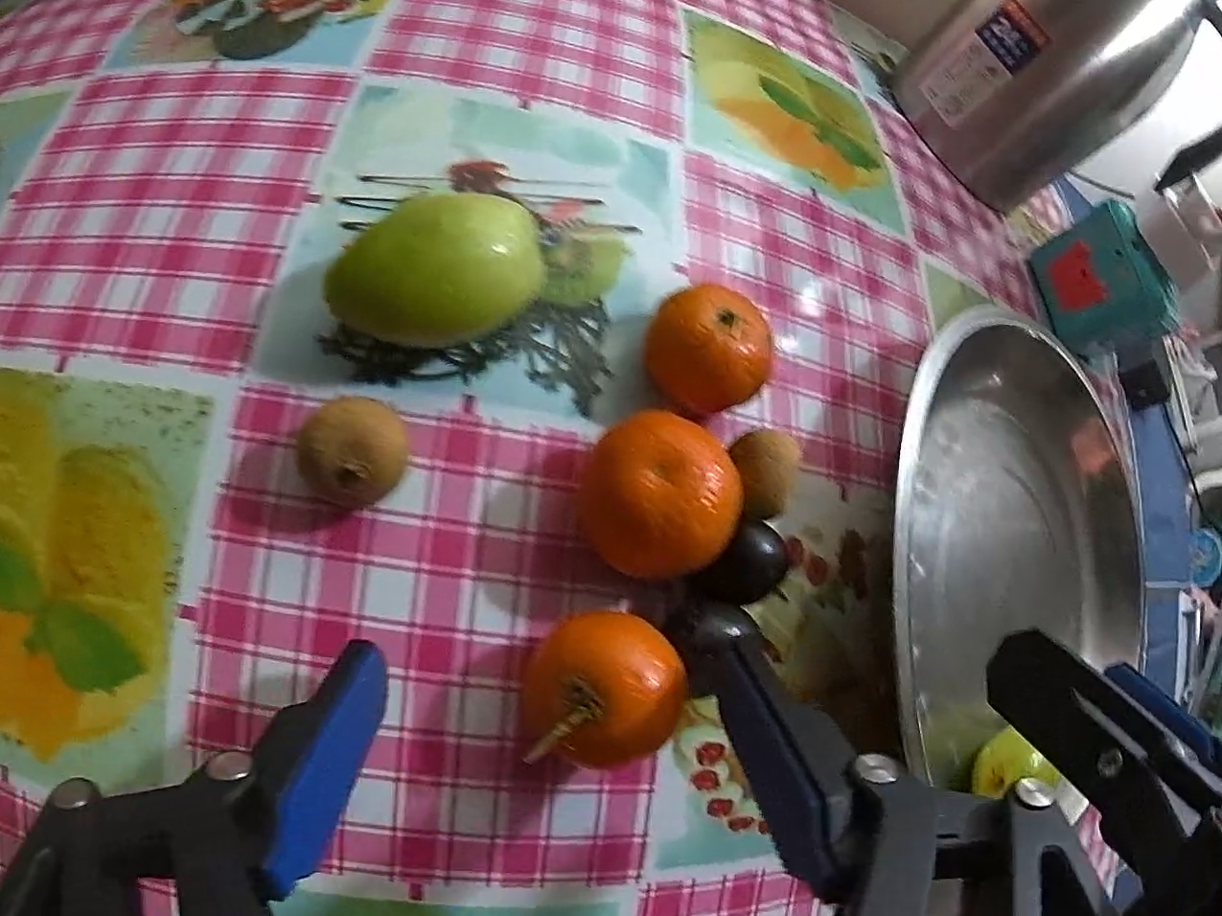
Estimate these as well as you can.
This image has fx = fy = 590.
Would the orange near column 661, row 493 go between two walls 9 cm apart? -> yes
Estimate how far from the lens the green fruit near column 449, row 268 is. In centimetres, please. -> approx. 12.7 cm
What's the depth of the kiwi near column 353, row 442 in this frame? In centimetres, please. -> approx. 12.3 cm
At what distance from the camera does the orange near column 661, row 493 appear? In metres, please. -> approx. 0.128 m
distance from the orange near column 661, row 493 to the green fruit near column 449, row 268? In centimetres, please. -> approx. 7.0 cm
